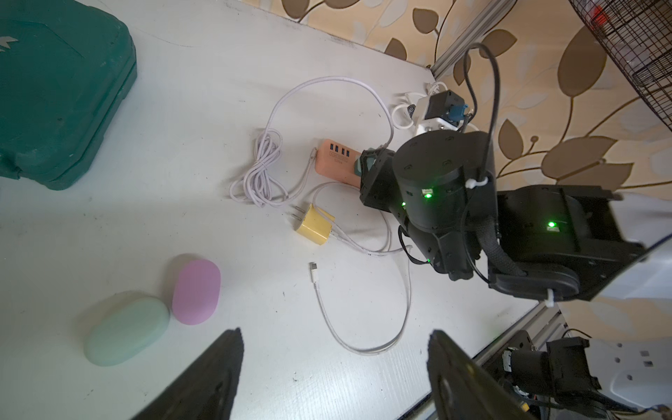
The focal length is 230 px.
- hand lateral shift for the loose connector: Left by 0.029 metres.
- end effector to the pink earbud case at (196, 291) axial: 0.113 metres.
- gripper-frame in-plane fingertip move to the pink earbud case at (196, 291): Left by 0.139 metres and down by 0.087 metres.
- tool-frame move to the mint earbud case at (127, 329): Left by 0.178 metres, down by 0.088 metres and forward by 0.073 metres.
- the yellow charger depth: 0.323 metres.
